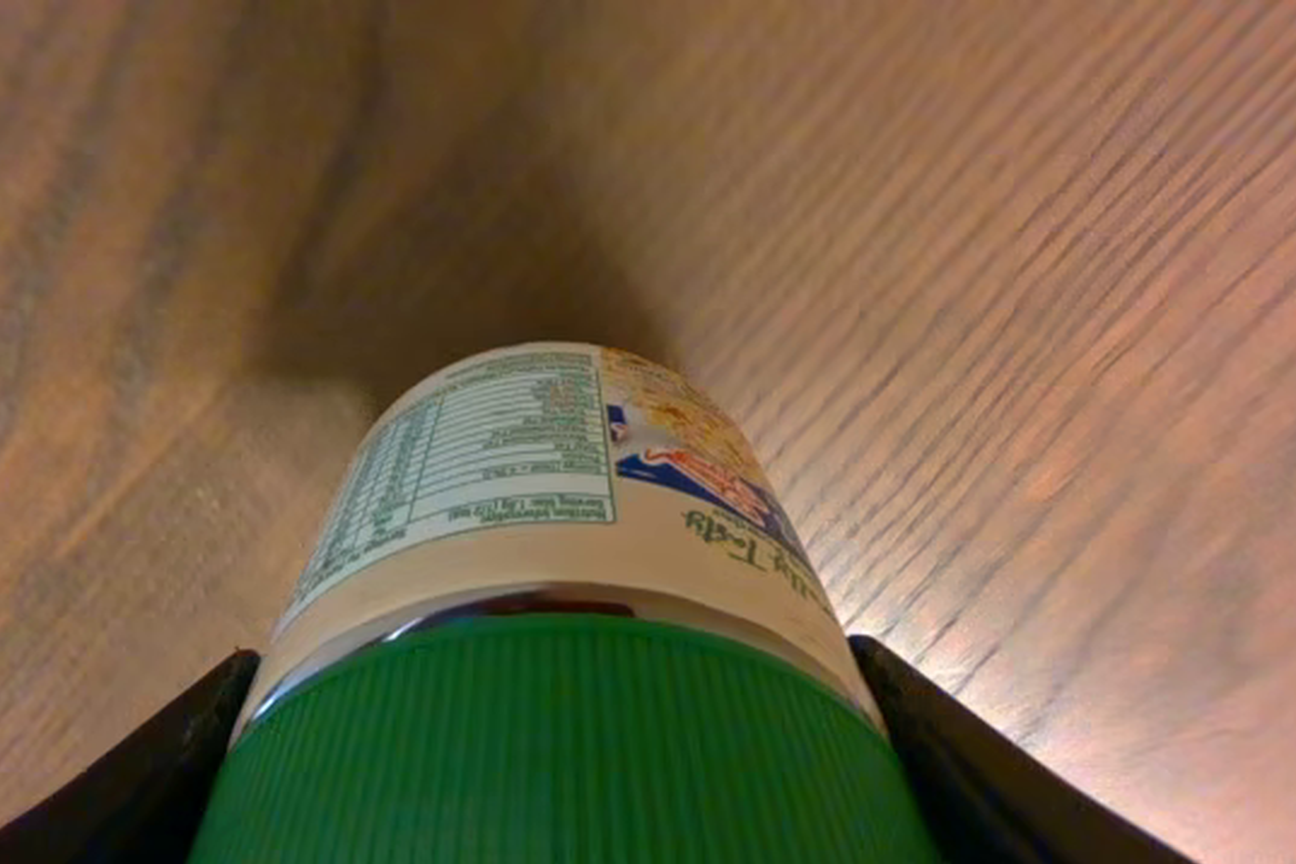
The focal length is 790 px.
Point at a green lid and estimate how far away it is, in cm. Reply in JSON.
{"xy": [527, 739], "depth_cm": 5.5}
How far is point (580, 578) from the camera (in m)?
0.066
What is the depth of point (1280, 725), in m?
0.152
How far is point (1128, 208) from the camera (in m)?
0.135
